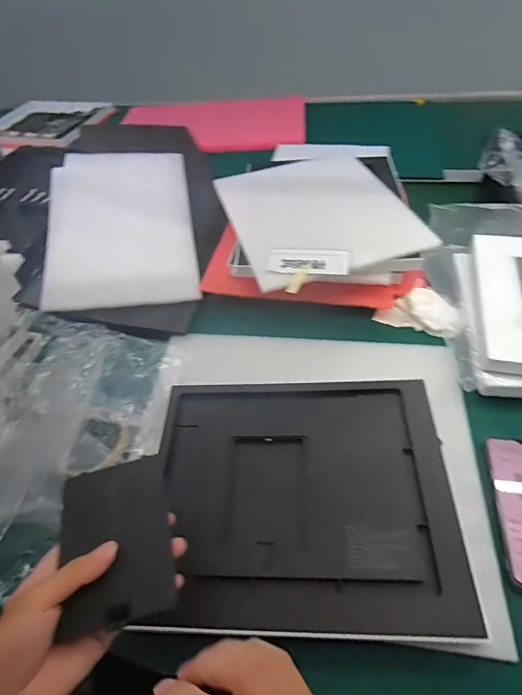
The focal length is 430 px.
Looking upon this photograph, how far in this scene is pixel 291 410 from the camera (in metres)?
0.48

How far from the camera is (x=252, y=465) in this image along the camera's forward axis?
44.6 cm

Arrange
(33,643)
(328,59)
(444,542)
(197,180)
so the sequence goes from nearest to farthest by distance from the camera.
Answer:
1. (33,643)
2. (444,542)
3. (197,180)
4. (328,59)

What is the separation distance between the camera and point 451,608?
0.35 meters

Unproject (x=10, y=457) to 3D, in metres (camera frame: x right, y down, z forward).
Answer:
(-0.294, 0.129, 0.499)

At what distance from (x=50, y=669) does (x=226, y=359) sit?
35.8 cm

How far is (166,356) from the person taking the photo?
0.58 m

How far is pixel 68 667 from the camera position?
0.926ft

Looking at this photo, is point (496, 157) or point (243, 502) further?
point (496, 157)

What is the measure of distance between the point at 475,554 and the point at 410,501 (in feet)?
0.22

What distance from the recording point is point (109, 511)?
33.6 cm

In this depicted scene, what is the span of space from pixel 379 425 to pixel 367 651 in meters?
0.20

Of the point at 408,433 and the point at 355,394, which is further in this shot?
the point at 355,394

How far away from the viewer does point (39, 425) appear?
52.4 centimetres

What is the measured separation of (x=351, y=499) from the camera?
16.06 inches

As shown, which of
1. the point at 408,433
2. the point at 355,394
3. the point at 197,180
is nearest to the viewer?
the point at 408,433

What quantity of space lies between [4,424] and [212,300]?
316 mm

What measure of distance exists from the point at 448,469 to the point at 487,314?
0.671 feet

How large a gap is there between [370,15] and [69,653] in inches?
78.27

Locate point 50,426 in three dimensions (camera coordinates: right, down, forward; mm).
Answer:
(-255, 95, 514)

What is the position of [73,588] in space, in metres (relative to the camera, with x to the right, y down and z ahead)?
(-0.128, 0.165, 0.290)

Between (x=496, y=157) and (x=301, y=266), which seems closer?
(x=301, y=266)

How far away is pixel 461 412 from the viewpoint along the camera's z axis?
1.556 ft
